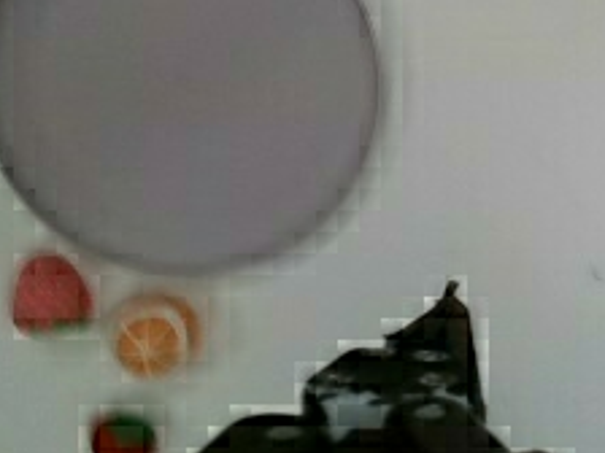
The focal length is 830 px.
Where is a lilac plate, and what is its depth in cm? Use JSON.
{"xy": [179, 68], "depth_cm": 50.2}
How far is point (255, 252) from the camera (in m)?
0.507
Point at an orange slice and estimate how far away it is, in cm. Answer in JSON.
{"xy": [155, 335], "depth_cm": 52.0}
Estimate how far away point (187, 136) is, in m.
0.507
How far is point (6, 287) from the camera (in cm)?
54.3
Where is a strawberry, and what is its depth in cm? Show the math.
Location: (52, 292)
Edges: (14, 292), (90, 292)
Apparent size = 90 - 14 = 76 px
Actual size ≈ 4.6 cm
Depth = focal length · actual size / apparent size = 830 · 4.6 / 76 = 50.2 cm
